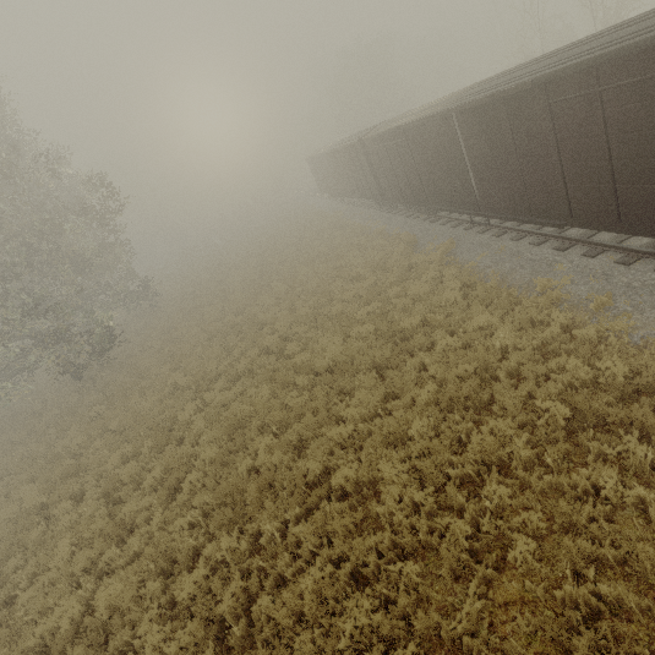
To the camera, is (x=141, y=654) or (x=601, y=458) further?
(x=141, y=654)

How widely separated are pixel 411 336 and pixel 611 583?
25.1 ft

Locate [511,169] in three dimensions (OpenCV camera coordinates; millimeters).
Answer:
(5163, -4453, 10629)

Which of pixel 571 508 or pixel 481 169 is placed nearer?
pixel 571 508

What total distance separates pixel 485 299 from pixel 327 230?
62.3ft

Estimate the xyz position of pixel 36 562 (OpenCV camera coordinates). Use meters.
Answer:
(-7.06, 5.67, 10.04)

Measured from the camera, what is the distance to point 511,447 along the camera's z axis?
22.4ft

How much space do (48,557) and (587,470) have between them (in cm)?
1213

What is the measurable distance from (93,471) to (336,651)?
418 inches

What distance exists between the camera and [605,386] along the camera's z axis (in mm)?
7563

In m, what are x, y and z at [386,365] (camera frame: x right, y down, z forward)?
(1.69, 1.05, 11.18)

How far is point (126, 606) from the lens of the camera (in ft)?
25.6

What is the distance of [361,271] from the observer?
17.8m

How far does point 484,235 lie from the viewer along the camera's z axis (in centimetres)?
1465

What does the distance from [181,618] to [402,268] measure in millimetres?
13162

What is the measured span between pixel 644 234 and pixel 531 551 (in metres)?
6.69

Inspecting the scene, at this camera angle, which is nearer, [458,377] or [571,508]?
[571,508]

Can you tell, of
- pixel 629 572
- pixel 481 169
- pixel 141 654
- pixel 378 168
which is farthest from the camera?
pixel 378 168

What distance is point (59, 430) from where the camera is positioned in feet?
56.0

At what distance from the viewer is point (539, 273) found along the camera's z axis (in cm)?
1103

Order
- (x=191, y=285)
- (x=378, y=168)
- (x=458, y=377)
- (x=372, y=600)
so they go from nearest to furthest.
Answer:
(x=372, y=600)
(x=458, y=377)
(x=378, y=168)
(x=191, y=285)

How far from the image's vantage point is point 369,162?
71.1 ft
